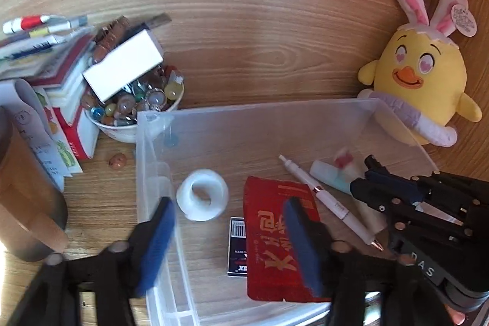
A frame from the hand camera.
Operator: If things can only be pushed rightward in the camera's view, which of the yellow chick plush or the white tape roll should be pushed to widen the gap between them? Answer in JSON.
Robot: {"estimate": "the yellow chick plush"}
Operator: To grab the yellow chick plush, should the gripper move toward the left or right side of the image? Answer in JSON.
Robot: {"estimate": "right"}
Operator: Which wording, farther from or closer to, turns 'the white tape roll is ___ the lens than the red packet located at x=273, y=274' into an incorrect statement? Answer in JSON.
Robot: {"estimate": "closer to"}
